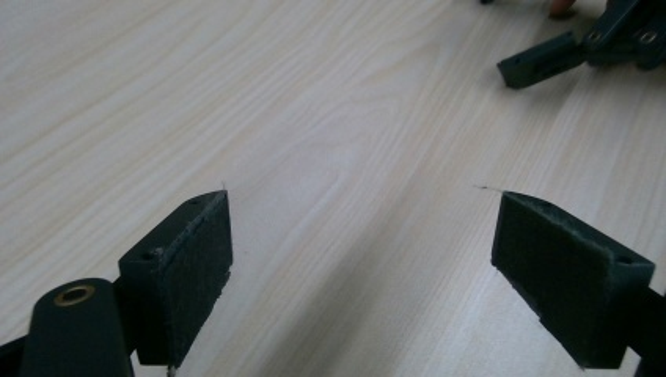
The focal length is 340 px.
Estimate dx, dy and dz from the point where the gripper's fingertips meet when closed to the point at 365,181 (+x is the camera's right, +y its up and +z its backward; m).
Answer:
(0.007, 0.011, -0.069)

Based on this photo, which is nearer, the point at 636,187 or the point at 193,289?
the point at 193,289

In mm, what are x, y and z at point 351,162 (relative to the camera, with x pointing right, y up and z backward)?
(10, 14, -187)

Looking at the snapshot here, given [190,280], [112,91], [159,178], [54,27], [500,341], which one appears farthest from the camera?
[54,27]

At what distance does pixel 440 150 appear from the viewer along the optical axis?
195 millimetres

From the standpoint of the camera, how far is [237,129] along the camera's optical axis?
192 millimetres

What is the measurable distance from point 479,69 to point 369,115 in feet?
0.286

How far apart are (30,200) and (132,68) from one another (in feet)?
0.306

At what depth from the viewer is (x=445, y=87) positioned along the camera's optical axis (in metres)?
0.217

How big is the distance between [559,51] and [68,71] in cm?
28.9

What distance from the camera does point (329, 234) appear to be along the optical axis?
0.167m

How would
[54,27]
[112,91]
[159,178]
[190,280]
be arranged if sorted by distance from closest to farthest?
[190,280] → [159,178] → [112,91] → [54,27]

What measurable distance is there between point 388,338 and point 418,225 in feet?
0.184

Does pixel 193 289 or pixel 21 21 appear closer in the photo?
pixel 193 289

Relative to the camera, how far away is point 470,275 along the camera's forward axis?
163 mm

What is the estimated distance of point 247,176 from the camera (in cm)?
17.9

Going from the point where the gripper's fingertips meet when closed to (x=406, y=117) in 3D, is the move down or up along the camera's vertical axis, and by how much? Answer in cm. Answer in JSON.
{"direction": "up", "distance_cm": 5.0}

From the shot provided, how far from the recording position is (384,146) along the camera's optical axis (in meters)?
0.193

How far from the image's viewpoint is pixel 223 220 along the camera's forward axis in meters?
0.090

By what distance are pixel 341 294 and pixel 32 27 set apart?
0.256 m

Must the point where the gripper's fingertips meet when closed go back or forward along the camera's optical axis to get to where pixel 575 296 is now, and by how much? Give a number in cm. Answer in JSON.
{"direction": "back", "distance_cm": 4.3}

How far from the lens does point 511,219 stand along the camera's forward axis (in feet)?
0.292

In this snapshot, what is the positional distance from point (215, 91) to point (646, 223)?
9.90 inches

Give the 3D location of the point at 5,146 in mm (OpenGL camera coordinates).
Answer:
(-172, 22, -178)

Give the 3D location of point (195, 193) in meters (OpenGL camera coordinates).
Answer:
(-0.070, -0.003, -0.172)

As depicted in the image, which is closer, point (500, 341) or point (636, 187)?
point (500, 341)

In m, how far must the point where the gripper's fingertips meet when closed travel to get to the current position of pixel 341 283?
0.057
